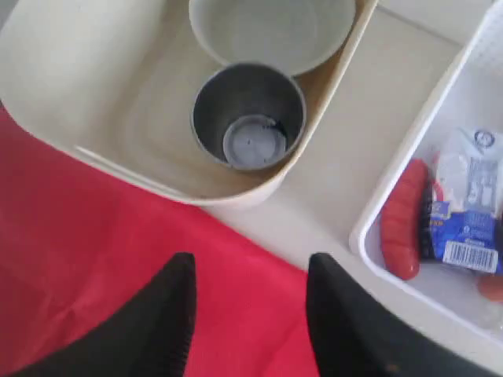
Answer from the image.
Which way would a fan aimed from the sausage seen at x=403, y=222 at the steel cup seen at x=249, y=117 push the air, right or left as seen by the camera?
Left
If you swept your eyes up from the bottom edge of the picture, which of the sausage seen at x=403, y=222 or the steel cup seen at x=249, y=117 would you come to first?
The sausage
In pixel coordinates, is x of the sausage seen at x=403, y=222 minus x of the steel cup seen at x=249, y=117 negative or positive?
Positive
